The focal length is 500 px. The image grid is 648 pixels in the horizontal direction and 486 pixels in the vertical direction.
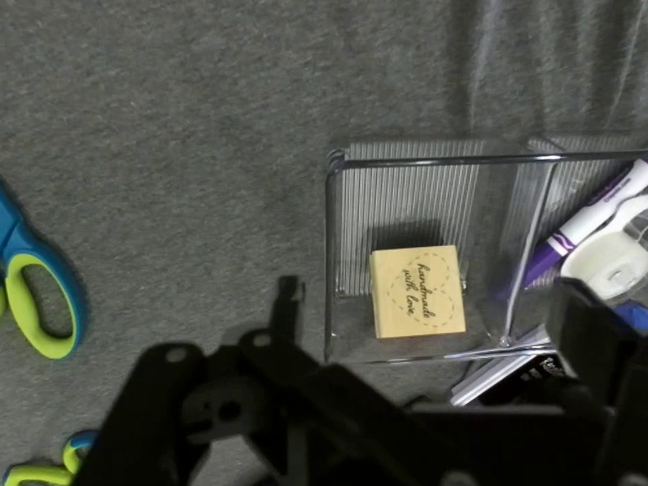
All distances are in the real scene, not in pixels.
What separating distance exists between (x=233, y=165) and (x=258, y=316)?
4.20 inches

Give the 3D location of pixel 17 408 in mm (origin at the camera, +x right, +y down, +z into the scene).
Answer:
(-212, 114, 349)

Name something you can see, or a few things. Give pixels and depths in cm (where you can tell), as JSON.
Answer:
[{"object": "clear case", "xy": [494, 160]}, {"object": "wooden block", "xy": [418, 291], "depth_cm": 29.4}]

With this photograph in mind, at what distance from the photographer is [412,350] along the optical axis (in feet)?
1.18

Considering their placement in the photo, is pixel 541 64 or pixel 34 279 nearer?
pixel 541 64

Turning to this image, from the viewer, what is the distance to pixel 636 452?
0.07m

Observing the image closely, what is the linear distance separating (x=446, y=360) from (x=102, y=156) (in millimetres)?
266

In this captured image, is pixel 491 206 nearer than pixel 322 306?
Yes

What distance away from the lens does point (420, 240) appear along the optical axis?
31.2cm

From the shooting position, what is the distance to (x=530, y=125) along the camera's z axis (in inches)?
11.00

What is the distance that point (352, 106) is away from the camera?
0.868 feet

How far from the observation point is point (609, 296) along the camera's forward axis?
0.34m

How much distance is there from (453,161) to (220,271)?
0.15 metres

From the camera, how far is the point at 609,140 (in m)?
0.29

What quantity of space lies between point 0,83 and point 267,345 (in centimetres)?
21.5

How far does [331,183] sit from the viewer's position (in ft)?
0.94

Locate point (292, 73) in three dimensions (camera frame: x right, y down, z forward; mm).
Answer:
(-16, -86, 253)

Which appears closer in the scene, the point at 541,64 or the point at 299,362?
the point at 299,362
